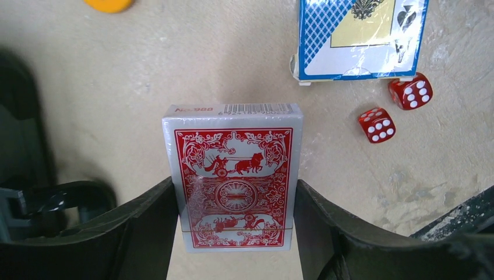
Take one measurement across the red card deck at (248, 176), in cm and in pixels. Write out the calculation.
Physical size ≈ 6.2 cm
Endpoints: (172, 178), (297, 176)
Size in pixels = sqrt((297 - 172)^2 + (178 - 176)^2) = 125 px
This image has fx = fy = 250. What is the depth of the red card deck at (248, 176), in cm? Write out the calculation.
Distance from the camera = focal length * physical size / size in pixels = 250 * 6.2 / 125 = 12.4 cm
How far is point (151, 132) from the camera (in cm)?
20.1
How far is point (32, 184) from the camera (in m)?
0.191
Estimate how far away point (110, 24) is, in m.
0.172
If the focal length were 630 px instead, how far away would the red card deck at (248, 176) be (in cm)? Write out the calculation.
Distance from the camera = focal length * physical size / size in pixels = 630 * 6.2 / 125 = 31.2 cm
